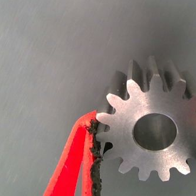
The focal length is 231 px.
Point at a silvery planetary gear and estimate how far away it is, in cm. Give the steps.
Pixel: (153, 126)
Edges: (135, 166), (179, 72)
Apparent size = sqrt((179 - 135)**2 + (166 - 72)**2) = 104 px
True size ~ 3.7 cm
Distance from the camera = focal length * true size / apparent size = 231 * 3.7 / 104 = 8.2 cm
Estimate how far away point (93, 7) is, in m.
0.15
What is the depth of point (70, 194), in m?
0.06
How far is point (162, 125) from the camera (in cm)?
8.3
